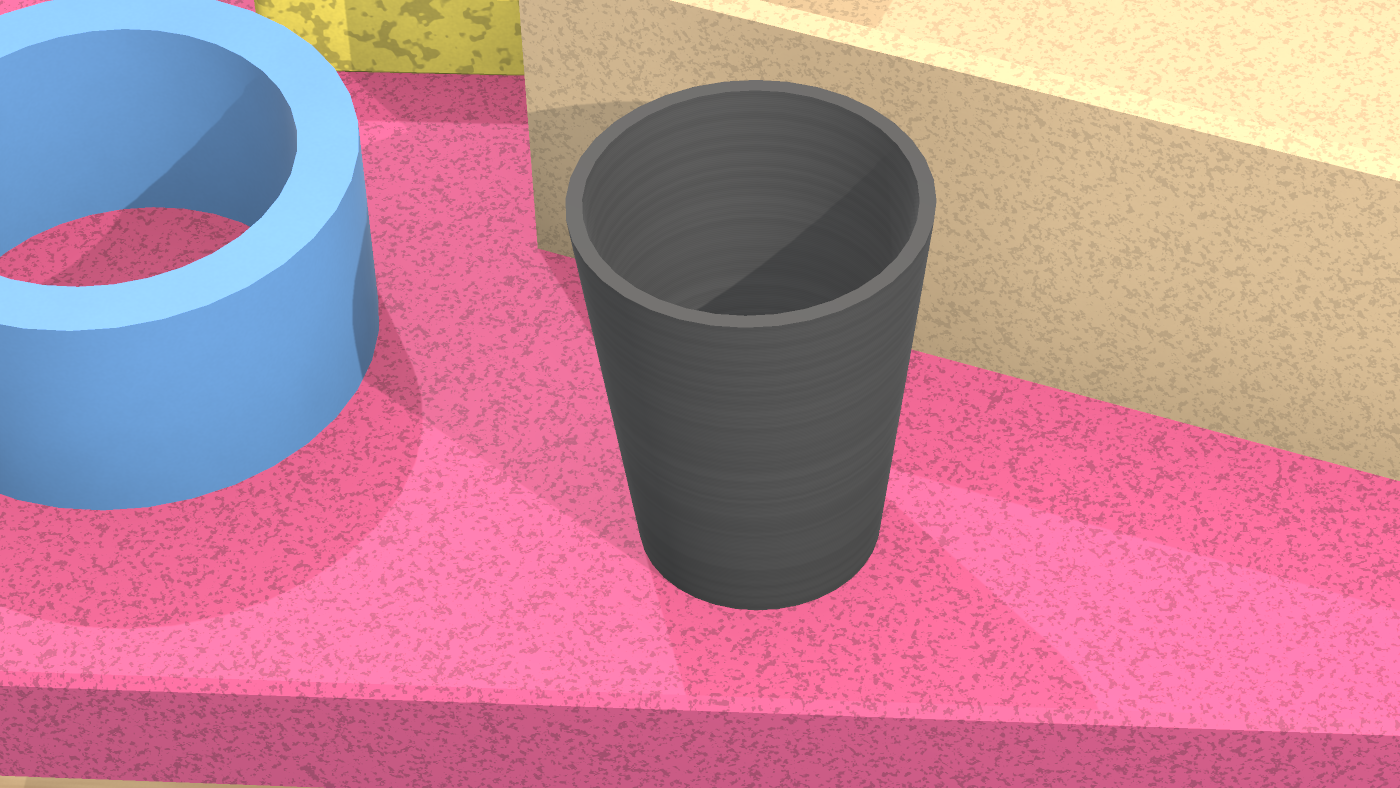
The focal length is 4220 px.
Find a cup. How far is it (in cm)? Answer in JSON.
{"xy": [754, 397], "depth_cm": 74.4}
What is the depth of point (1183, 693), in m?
0.776
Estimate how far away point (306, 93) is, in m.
0.831
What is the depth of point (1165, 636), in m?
0.786
